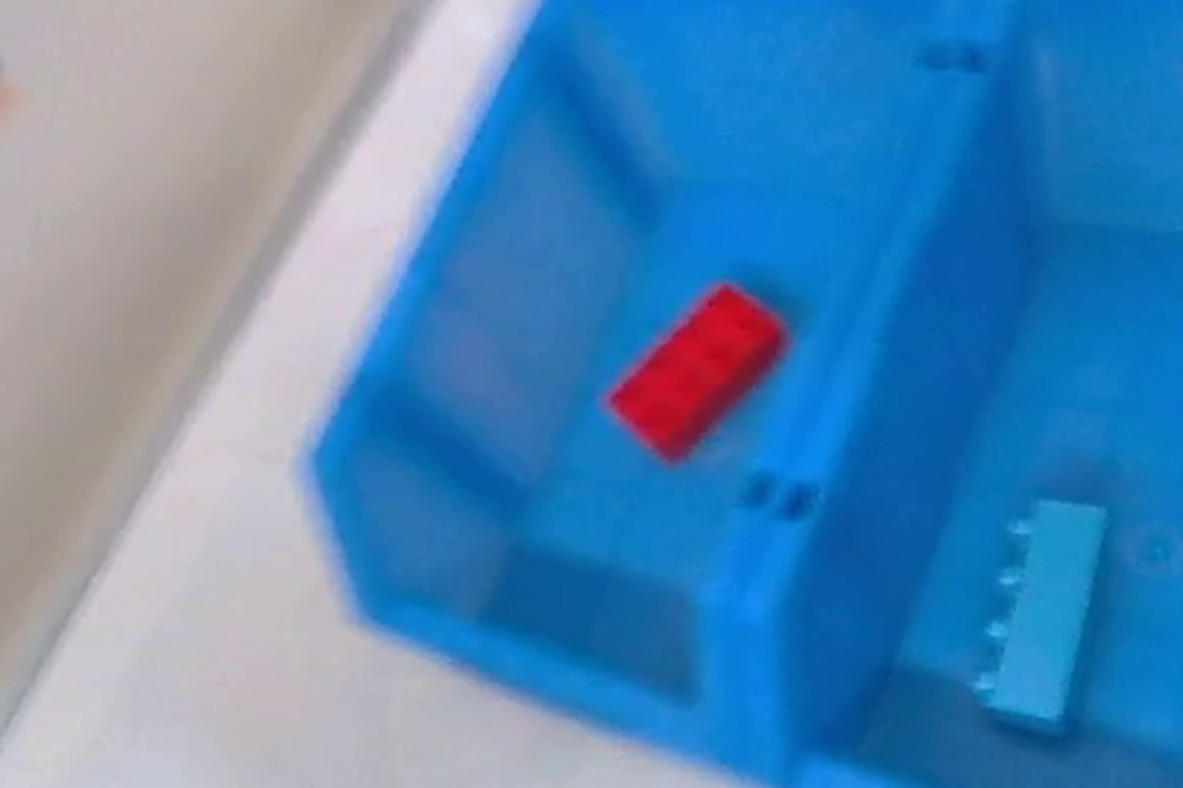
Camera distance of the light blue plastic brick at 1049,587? It's about 32.9 centimeters away.
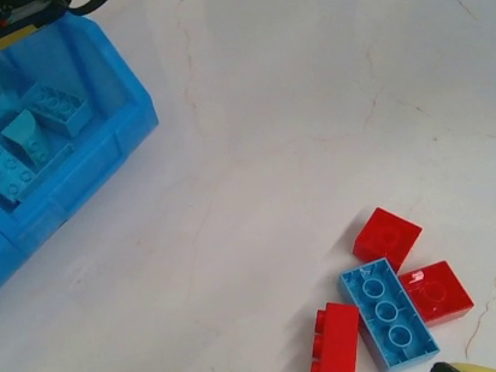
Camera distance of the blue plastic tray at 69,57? It's about 38.5 centimeters away.
